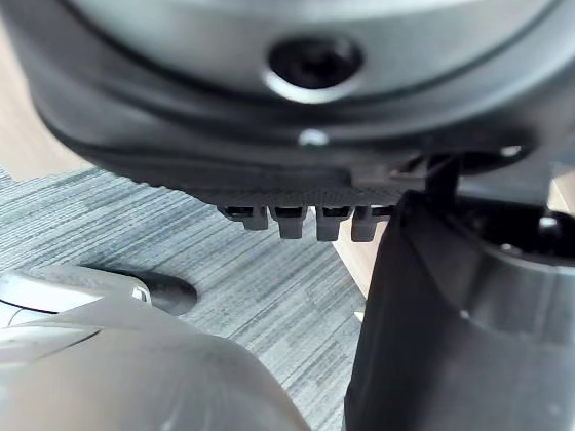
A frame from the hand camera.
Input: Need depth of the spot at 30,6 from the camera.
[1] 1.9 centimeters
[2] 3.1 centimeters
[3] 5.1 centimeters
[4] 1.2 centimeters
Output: [3] 5.1 centimeters
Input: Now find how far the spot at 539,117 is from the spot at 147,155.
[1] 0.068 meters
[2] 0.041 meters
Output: [1] 0.068 meters
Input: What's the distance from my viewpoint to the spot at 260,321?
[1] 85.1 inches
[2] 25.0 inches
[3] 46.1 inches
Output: [2] 25.0 inches
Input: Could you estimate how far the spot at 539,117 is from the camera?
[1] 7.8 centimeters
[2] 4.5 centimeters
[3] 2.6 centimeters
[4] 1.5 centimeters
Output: [2] 4.5 centimeters
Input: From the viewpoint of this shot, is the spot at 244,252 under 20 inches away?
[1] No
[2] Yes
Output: [1] No
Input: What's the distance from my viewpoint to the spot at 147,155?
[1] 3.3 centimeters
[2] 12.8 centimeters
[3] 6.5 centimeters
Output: [3] 6.5 centimeters
